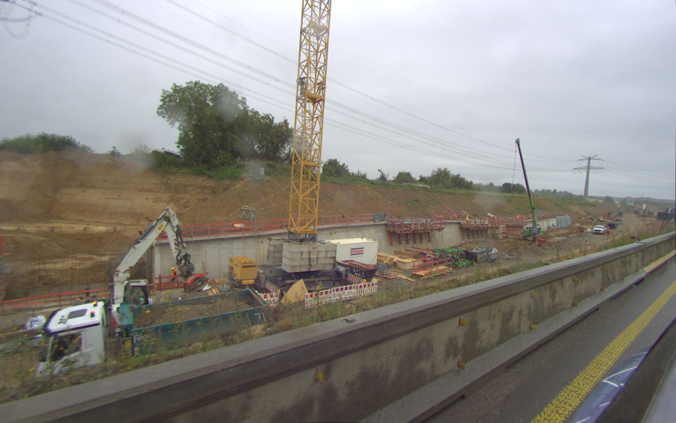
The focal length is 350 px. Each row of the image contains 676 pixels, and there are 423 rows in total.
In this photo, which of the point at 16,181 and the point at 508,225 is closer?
the point at 16,181

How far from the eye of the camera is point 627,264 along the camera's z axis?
22.7 ft

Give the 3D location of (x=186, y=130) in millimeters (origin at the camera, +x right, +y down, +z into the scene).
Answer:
(-22363, -11320, 53314)

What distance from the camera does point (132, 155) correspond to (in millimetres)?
52754

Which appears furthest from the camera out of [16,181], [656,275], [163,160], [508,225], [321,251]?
[508,225]

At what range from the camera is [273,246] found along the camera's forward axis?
1071 inches

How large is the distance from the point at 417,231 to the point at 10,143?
218ft

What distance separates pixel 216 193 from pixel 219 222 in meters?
16.8

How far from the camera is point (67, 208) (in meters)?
45.9

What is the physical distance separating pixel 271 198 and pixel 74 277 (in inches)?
869

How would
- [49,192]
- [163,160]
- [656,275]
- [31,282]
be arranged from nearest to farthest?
[656,275] < [31,282] < [49,192] < [163,160]

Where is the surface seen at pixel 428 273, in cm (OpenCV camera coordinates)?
(875, 585, 3219)

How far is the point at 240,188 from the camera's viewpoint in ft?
147

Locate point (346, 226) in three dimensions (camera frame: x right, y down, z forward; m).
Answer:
(1.68, 2.30, 44.63)

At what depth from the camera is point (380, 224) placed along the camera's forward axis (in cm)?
4850

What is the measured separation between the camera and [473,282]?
1226 inches

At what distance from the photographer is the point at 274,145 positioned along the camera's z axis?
64.5 meters

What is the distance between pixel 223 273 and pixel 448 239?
39.1 m

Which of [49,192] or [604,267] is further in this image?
[49,192]

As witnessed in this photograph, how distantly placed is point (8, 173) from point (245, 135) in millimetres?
33076

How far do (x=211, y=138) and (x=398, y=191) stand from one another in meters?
34.5

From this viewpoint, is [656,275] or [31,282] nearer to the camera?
[656,275]

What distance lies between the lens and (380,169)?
258 feet
